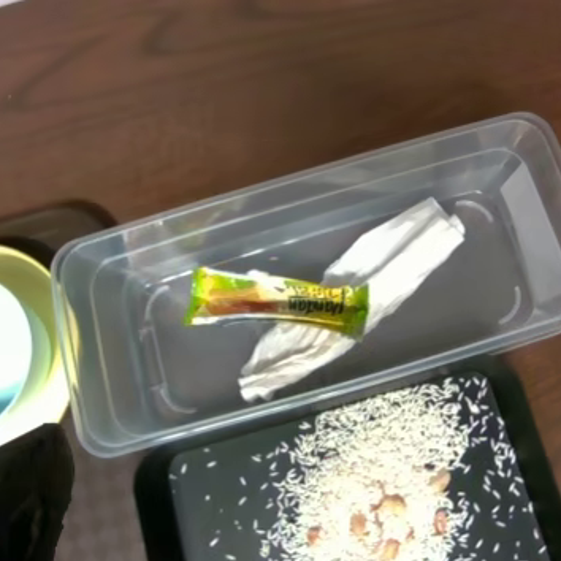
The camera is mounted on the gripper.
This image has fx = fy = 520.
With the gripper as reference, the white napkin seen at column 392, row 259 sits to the right.
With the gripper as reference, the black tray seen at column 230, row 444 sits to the left.
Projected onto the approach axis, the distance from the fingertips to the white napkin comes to 280 mm.
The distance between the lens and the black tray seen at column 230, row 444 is 380 mm.
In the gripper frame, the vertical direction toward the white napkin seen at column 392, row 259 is down.
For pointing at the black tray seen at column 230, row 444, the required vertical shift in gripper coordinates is down.
